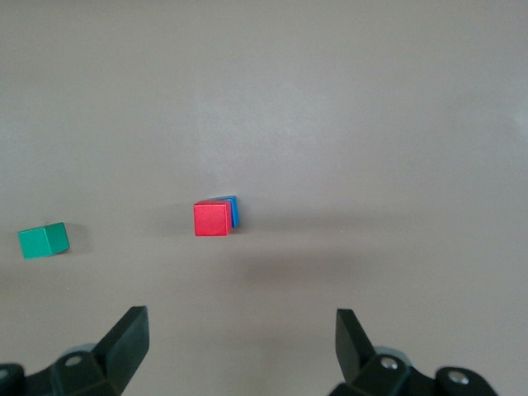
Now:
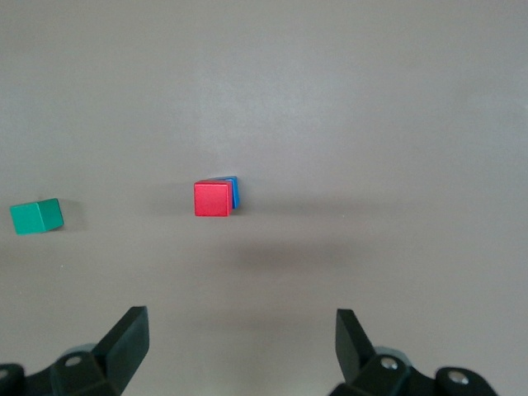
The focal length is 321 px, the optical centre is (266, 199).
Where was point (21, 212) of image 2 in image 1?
[28, 237]
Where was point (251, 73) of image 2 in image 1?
[246, 96]
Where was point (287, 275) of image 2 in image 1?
[288, 292]
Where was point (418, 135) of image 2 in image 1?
[411, 150]
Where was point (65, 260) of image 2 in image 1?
[71, 282]
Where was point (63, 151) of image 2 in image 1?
[68, 177]
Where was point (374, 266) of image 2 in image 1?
[374, 280]
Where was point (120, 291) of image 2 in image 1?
[124, 312]
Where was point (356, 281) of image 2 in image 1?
[357, 296]
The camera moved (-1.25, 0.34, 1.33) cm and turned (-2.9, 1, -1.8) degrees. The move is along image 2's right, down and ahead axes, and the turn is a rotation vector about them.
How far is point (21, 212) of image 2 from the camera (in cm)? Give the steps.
Match in image 1: (28, 237)
Lens distortion: small
Corrected for the turn = (28, 237) rotated by (2.9, -1, 1.8) degrees = (19, 213)
Shift in x = 19 - 21 = -2 px, too small to triangulate
Estimated depth ≈ 51.7 cm
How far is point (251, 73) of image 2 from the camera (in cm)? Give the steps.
Match in image 1: (246, 96)
Lens distortion: small
Corrected for the turn = (246, 96) rotated by (2.9, -1, 1.8) degrees = (244, 77)
Shift in x = 244 - 251 = -7 px, too small to triangulate
Estimated depth ≈ 52.4 cm
